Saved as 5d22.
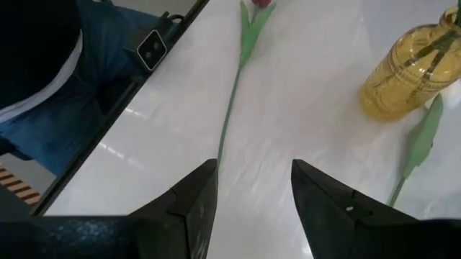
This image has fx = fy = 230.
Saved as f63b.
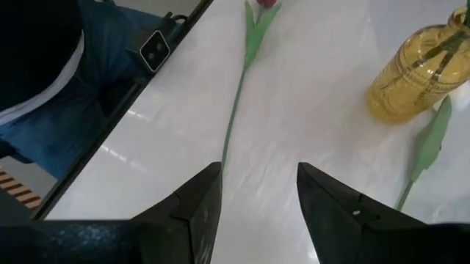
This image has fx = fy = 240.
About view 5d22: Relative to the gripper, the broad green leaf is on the right.
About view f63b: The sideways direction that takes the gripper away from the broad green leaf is left.
